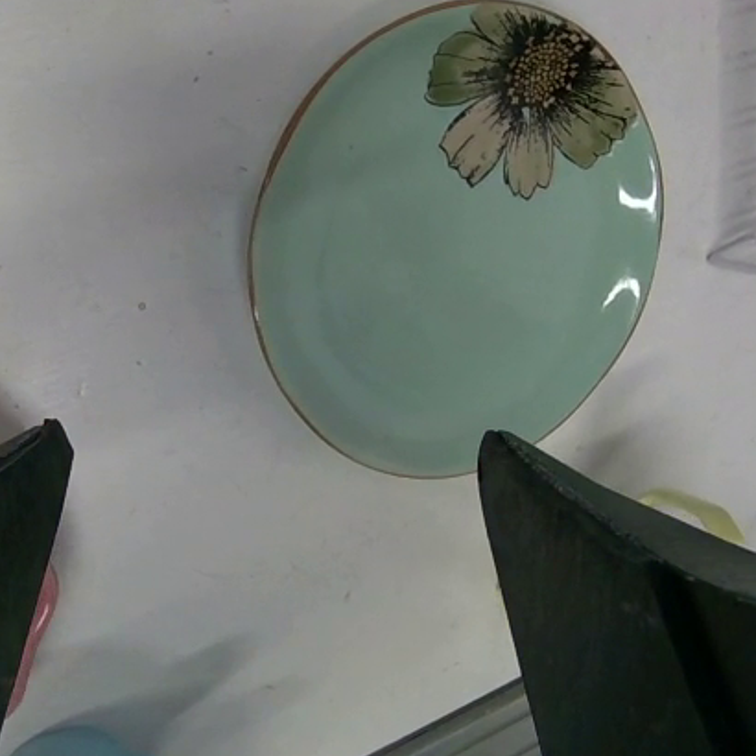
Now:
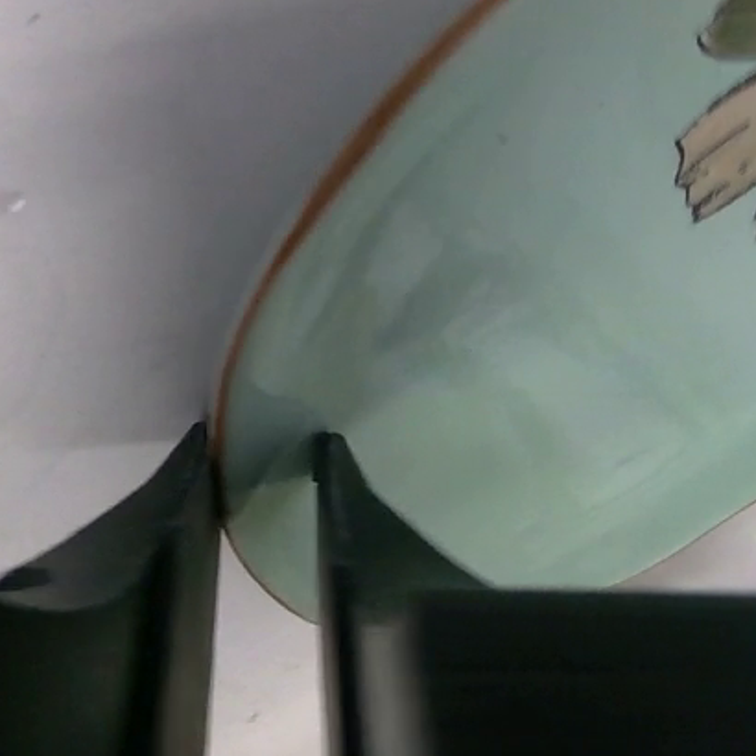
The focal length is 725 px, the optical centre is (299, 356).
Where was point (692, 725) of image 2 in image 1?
on the gripper
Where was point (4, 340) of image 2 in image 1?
[233, 238]
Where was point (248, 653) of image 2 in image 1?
[340, 513]
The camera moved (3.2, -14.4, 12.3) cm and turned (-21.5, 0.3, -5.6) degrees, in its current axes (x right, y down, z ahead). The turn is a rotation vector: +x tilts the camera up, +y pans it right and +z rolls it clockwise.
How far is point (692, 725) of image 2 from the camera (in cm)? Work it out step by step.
Same point in image 1: it moves with the camera, so can't triangulate
Estimated depth ≈ 3.1 cm
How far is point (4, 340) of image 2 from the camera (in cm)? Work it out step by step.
Same point in image 1: (233, 238)
Lens distortion: small
With the camera's turn undone = (233, 238) rotated by (21.5, -0.3, 5.6) degrees = (247, -82)
Parallax in y = -82 − 340 = -422 px
Pixels from centre = -82 − 356 = -438 px
Depth = (focal length × move down − pixels from centre × move ahead) ÷ parallax = (725 × (-14.4) − (-438) × 12.3) ÷ (-422) = (-10440 − (-5387.4)) ÷ (-422) = -5052.6 ÷ (-422) = 12.0 cm
